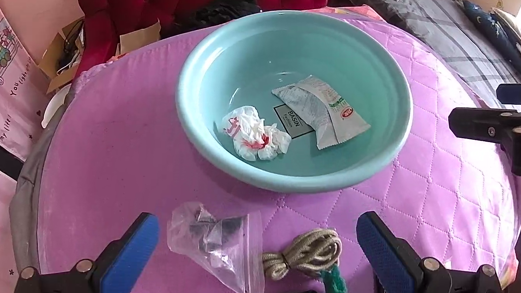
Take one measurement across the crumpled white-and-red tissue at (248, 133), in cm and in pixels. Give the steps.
Real size: about 7.9 cm
Edges: (226, 115), (276, 156)
Size in pixels = sqrt((276 - 226)^2 + (156 - 115)^2) = 65 px
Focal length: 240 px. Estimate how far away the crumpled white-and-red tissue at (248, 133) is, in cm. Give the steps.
Depth = focal length * real size / size in pixels = 240 * 7.9 / 65 = 29.2 cm
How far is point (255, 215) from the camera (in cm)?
26.5
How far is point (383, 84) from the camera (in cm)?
26.4
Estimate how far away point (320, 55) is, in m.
0.336
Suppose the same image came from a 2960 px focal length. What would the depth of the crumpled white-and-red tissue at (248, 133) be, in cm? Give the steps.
Depth = focal length * real size / size in pixels = 2960 * 7.9 / 65 = 359.8 cm
